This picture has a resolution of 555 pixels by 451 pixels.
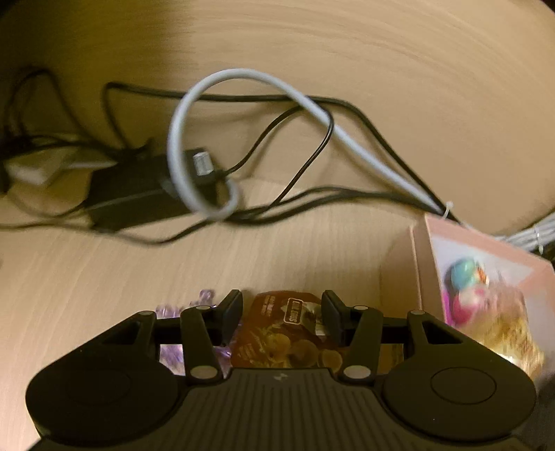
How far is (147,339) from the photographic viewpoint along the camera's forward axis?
0.213ft

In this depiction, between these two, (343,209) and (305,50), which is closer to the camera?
(305,50)

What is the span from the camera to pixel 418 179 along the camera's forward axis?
19.7 cm

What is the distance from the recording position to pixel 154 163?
183 millimetres

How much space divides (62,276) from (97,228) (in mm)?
50

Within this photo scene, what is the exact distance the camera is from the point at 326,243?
0.656ft

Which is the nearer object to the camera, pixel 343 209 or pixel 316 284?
pixel 316 284

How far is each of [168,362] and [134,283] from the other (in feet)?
0.214

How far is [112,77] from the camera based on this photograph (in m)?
0.177

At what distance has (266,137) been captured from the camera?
0.207 m

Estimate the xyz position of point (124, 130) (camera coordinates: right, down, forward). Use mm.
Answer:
(-153, -97, 215)

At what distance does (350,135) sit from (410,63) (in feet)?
0.254

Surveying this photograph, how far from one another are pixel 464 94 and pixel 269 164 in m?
0.181

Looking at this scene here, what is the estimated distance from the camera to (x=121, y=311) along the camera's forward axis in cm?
13.8

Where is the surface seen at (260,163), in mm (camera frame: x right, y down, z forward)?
(-15, -55, 223)

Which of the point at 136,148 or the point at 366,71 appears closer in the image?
the point at 366,71

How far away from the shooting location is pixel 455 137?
0.174m
